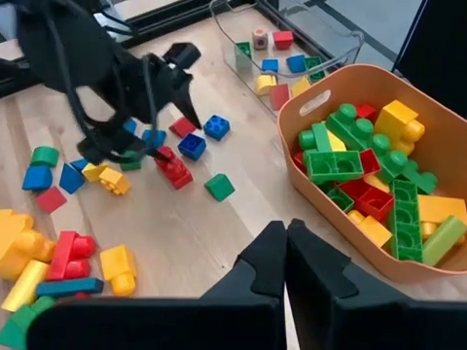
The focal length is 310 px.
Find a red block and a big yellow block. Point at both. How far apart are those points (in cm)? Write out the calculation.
Red block: pixel (70, 266), depth ≈ 39.3 cm
Big yellow block: pixel (115, 257), depth ≈ 39.7 cm
Difference across the image ≈ 5.7 cm
Depth difference = 39.7 - 39.3 = 0.4 cm
Distance = sqrt(difference across the image^2 + depth difference^2) = sqrt(5.7^2 + 0.4^2) = 5.7 cm
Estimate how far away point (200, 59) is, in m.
0.643
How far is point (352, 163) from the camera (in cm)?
39.5
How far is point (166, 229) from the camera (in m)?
0.447
